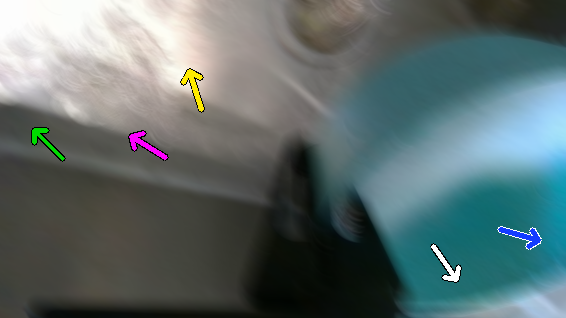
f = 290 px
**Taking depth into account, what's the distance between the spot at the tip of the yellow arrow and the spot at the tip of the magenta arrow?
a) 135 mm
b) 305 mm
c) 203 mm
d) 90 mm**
d)

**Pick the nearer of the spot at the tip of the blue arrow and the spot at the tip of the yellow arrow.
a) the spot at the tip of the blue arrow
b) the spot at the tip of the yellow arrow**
a)

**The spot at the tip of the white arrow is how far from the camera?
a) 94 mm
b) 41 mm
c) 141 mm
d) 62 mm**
c)

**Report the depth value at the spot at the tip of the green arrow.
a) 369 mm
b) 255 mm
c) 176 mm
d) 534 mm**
b)

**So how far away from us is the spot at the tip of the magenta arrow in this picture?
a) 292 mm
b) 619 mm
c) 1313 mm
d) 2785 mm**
a)

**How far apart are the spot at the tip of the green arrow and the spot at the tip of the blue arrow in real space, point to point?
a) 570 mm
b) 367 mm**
b)

